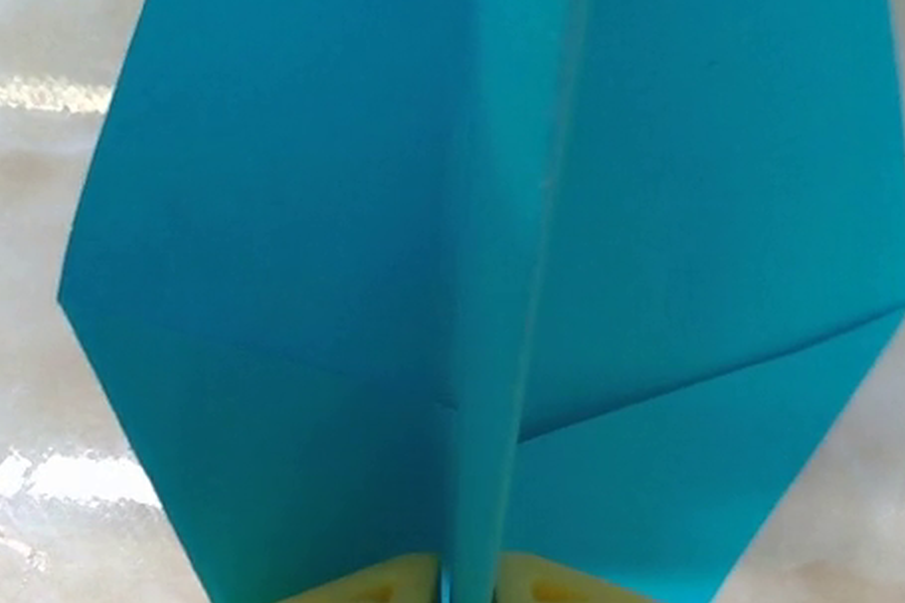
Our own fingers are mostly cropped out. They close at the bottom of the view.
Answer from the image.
required lateral move for the paper plane at pixel 281,205: Left
forward gripper travel left to the paper plane at pixel 281,205: 2.2 cm
up/down move to align with the paper plane at pixel 281,205 (tool frame): 4.0 cm up
